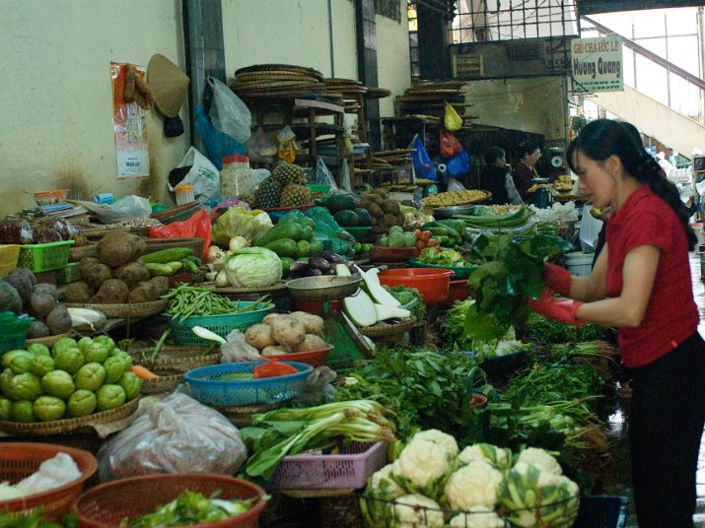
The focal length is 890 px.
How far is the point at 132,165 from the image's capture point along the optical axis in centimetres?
763

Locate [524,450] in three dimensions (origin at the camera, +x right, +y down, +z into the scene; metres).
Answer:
(0.61, 0.67, 3.16)

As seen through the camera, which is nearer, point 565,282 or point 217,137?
point 565,282

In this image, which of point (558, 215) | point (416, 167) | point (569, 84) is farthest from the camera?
point (569, 84)

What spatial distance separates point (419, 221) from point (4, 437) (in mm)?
6443

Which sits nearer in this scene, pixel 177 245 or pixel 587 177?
pixel 587 177

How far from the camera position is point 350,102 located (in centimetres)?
1159

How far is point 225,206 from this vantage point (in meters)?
7.35

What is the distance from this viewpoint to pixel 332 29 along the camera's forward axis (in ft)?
40.7

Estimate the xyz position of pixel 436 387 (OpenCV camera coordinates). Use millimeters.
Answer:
(380, 561, 4022)

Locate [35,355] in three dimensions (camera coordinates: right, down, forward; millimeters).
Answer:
(-1317, 378, 3685)

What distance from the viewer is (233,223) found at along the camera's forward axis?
21.9ft

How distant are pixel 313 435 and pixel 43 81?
4.10 meters

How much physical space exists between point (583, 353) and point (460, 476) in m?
4.15

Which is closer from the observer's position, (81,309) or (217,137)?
(81,309)

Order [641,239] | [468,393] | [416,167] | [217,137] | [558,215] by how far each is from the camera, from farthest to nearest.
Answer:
[416,167] > [558,215] > [217,137] > [468,393] > [641,239]

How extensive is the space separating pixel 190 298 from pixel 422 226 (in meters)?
4.85

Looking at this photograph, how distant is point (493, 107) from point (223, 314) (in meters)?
13.3

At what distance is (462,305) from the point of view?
7552mm

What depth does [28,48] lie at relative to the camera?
630 cm

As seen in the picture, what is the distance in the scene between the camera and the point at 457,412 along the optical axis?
13.3 ft

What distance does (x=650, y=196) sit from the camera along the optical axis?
3.14 metres

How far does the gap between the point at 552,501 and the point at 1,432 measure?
2.21 meters
